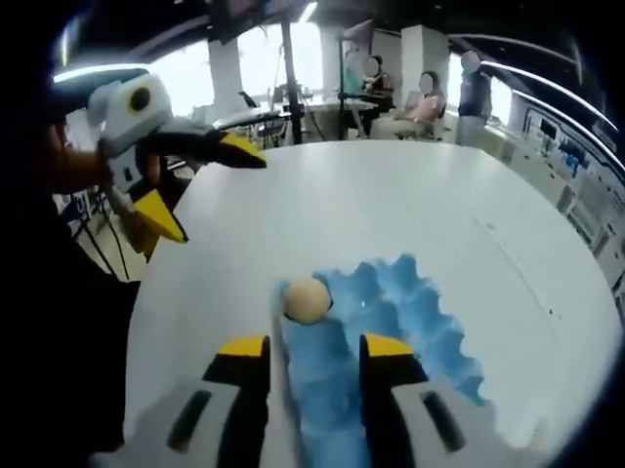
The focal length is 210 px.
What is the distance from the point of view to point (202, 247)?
0.277m

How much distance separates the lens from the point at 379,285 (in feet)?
0.597

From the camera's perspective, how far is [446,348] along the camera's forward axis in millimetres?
130

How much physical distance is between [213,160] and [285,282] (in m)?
0.136

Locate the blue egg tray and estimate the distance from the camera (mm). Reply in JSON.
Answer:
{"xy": [391, 312], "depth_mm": 157}

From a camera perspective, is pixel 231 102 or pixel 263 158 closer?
pixel 263 158

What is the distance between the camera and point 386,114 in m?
1.963

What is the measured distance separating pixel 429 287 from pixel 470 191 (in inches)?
14.05

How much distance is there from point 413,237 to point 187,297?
1.022 ft

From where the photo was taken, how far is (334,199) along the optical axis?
34.7 centimetres

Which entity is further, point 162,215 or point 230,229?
point 230,229

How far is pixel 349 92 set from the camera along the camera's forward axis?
4.583ft

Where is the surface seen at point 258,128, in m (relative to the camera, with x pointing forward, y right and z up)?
(1.914, -0.613, 1.209)

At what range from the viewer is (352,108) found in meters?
1.642

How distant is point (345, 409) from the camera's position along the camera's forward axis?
10.6cm

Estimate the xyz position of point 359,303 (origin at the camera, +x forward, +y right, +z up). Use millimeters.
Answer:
(178, 41, -58)

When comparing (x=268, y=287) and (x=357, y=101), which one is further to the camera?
(x=357, y=101)

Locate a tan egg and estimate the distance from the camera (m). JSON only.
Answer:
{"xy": [306, 299], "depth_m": 0.153}

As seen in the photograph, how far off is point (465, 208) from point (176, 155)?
46.4cm
